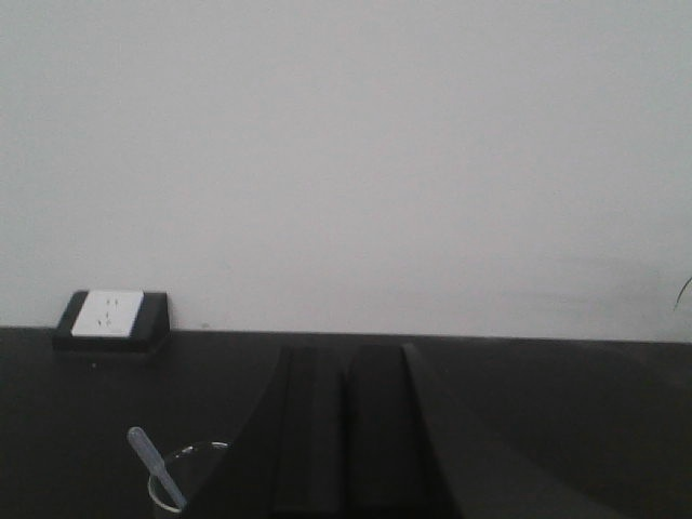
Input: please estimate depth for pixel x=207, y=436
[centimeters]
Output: 61.3 cm.
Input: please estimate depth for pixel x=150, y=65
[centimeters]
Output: 79.1 cm.
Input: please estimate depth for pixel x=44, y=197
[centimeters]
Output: 83.4 cm.
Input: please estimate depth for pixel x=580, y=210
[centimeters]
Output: 83.2 cm.
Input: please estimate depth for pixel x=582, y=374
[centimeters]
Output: 76.6 cm.
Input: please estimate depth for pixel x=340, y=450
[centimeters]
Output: 8.1 cm.
